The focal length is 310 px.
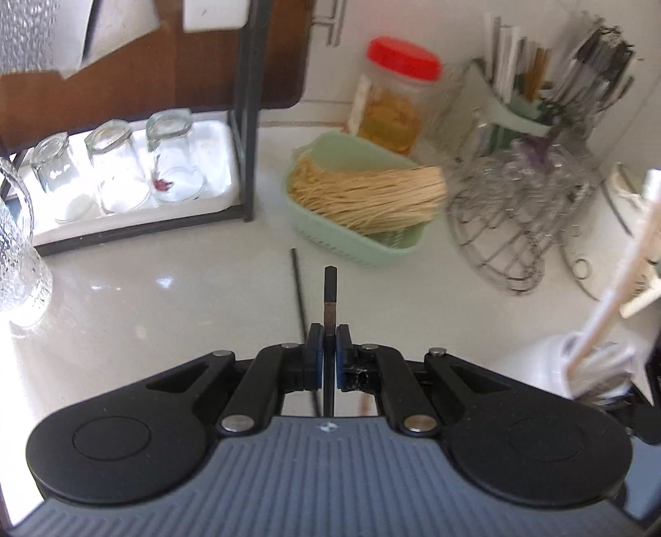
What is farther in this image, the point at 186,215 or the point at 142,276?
the point at 186,215

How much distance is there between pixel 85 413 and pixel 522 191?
1.351 ft

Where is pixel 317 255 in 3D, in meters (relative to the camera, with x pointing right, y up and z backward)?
(-0.012, 0.005, -0.311)

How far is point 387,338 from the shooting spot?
27.8cm

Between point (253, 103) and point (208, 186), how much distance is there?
0.464 ft

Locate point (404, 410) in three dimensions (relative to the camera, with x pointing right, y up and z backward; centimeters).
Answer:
(1.7, -3.5, -6.4)

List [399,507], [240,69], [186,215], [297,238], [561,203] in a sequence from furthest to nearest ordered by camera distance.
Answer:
[561,203] → [297,238] → [186,215] → [240,69] → [399,507]

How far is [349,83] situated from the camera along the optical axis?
390 millimetres

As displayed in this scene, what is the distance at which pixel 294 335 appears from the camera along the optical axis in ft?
0.854

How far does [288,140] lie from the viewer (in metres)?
0.411

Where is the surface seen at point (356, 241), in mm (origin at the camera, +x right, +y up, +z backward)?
(22, 16, -258)

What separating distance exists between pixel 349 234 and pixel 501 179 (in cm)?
20.5

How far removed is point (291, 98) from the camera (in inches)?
11.66

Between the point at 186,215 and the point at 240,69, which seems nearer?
the point at 240,69

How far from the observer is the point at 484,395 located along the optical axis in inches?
2.58

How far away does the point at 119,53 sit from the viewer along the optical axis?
18.9 centimetres

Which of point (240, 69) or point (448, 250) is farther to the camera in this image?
point (448, 250)

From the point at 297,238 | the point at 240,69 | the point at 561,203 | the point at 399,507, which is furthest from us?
the point at 561,203

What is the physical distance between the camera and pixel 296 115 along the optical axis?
416mm

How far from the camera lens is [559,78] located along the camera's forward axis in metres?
0.376

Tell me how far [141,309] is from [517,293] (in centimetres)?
42.7

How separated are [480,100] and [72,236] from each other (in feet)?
1.742

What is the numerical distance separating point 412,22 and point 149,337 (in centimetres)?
47.4
